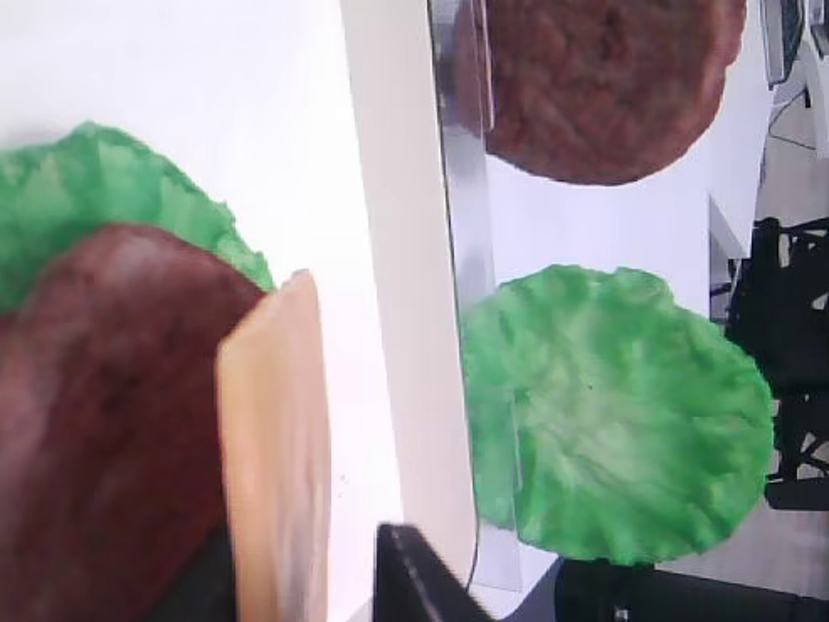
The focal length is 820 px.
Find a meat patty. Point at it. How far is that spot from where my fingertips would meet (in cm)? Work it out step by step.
Where the fingertips would meet: pixel (318, 557), depth ≈ 12.1 cm
Meat patty: pixel (606, 84), depth ≈ 26.1 cm
Ahead = object depth - fingertip depth = 26.1 - 12.1 = 14.0 cm
Right of the fingertips ≈ 9.1 cm
Down from the fingertips ≈ -11.7 cm
Total distance = sqrt(ahead^2 + right^2 + down^2) = sqrt(14.0^2 + 9.1^2 + (-11.7)^2) = 20.4 cm
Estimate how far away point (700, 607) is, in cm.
45.2
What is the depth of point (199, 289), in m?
0.14
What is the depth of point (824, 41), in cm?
138.4
